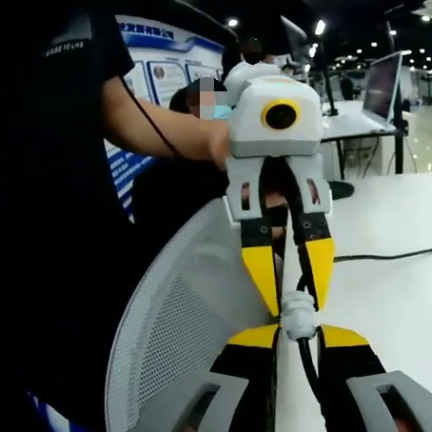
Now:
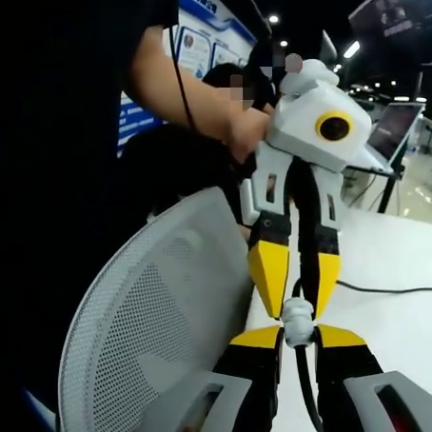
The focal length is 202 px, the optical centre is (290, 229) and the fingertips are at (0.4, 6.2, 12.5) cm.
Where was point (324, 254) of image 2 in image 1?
[312, 241]
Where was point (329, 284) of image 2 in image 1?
[325, 270]
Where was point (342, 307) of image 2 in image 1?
[372, 280]
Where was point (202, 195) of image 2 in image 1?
[205, 210]
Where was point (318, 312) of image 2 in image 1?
[320, 302]
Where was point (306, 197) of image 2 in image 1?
[289, 190]
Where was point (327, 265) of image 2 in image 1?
[318, 252]
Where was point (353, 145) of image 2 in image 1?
[310, 124]
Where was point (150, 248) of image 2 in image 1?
[168, 272]
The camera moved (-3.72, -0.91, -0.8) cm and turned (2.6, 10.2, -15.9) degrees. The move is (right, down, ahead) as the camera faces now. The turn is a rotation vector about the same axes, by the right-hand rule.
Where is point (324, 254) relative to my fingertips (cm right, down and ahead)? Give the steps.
Same point in image 1: (312, 241)
Lens distortion: small
With the camera's turn undone = (312, 241) rotated by (-2.6, -10.2, 15.9) degrees = (271, 251)
Shift in x = 271 - 324 = -53 px
Pixels from centre = 271 - 290 = -19 px
Depth = (focal length * move right - pixels from centre * move ahead) / shift = (202 * (-3.72) - (-19) * (-0.8)) / (-53) = (-751.44 - 15.2) / (-53) = -766.64 / (-53) = 14.5 cm
Right of the camera = (x - centre x) * depth / focal length = (324 - 290) * 14.5 / 202 = 2.4 cm
Down from the camera = (y - centre y) * depth / focal length = (254 - 229) * 14.5 / 202 = 1.8 cm
From the fingertips = (right, down, depth) - fingertips = (2.4, 1.8, 14.5) - (0.4, 6.2, 12.5) = (2.0, -4.4, 2.0) cm
Between the fingers? no
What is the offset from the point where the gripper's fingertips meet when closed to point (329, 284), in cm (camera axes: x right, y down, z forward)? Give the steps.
Same point in image 1: (325, 270)
Lens distortion: small
With the camera's turn undone = (325, 270) rotated by (-2.6, -10.2, 15.9) degrees = (276, 282)
Shift in x = 276 - 329 = -53 px
Pixels from centre = 276 - 290 = -14 px
Depth = (focal length * move right - pixels from centre * move ahead) / shift = (202 * (-3.72) - (-14) * (-0.8)) / (-53) = (-751.44 - 11.2) / (-53) = -762.64 / (-53) = 14.4 cm
Right of the camera ≈ 2.9 cm
Down from the camera ≈ 4.1 cm
From the fingertips = (right, down, depth) - fingertips = (2.9, 4.1, 14.4) - (0.4, 6.2, 12.5) = (2.5, -2.1, 1.9) cm
Between the fingers? no
